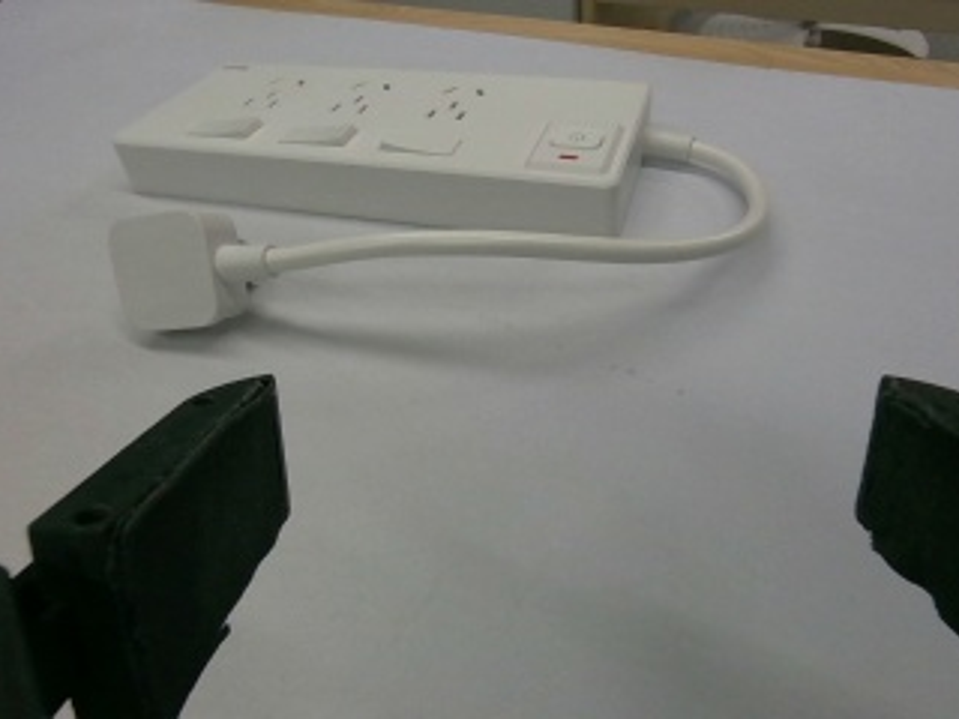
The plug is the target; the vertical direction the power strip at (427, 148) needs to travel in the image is down.
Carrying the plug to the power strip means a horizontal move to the right in the frame.
